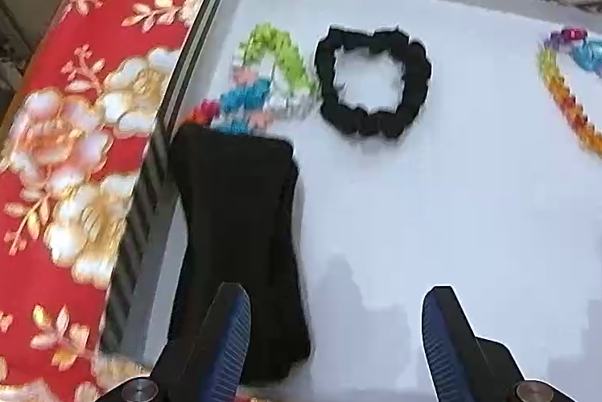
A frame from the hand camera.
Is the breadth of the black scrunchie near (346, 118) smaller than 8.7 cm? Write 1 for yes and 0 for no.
1
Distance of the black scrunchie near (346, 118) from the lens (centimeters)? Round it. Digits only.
23
